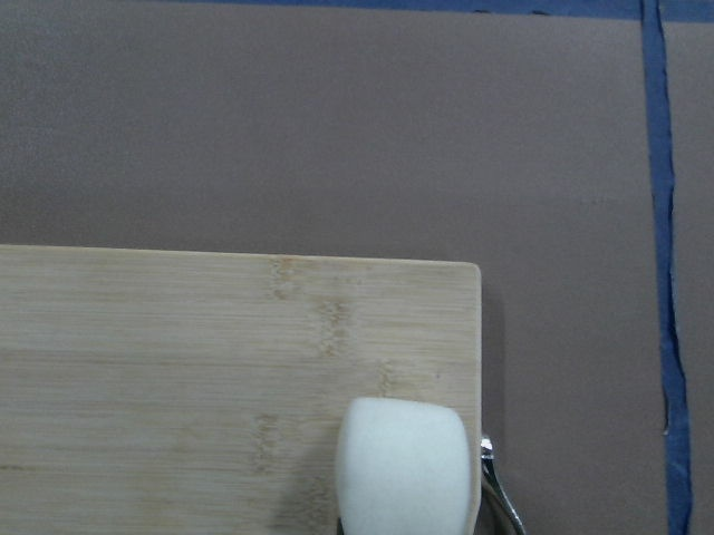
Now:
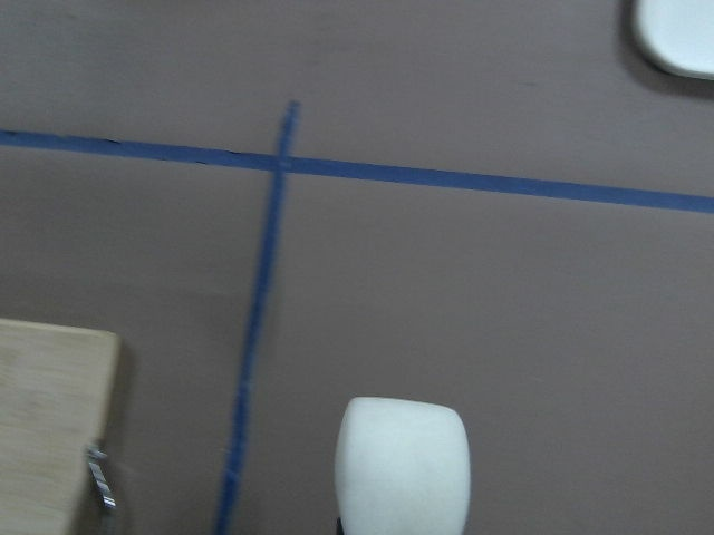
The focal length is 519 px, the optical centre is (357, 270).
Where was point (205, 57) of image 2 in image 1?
out of view
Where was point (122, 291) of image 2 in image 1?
[463, 206]
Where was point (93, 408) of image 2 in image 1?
[481, 380]
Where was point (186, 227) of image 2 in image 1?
[542, 108]
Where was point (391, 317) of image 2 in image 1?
out of view
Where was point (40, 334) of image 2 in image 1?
[379, 272]
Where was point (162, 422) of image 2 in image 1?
[560, 398]
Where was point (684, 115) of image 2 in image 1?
out of view
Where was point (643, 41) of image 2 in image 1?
out of view
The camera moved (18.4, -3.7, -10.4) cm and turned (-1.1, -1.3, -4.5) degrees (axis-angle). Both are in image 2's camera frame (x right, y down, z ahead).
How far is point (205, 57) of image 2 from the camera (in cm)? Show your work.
Same point in image 1: out of view, so can't triangulate
Depth by eye: about 32.0 cm
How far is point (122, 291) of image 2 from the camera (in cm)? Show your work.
Same point in image 1: (463, 206)
Lens distortion: small
Corrected for the turn = (463, 206) rotated by (1.1, 1.3, 4.5) degrees = (481, 205)
Parallax in x = 481 - 122 = 359 px
Pixels from centre = 481 - 357 = 124 px
Depth = (focal length * move right - pixels from centre * move ahead) / parallax = (519 * 18.4 - 124 * (-10.4)) / 359 = (9549.6 - (-1289.6)) / 359 = 10839.2 / 359 = 30.2 cm
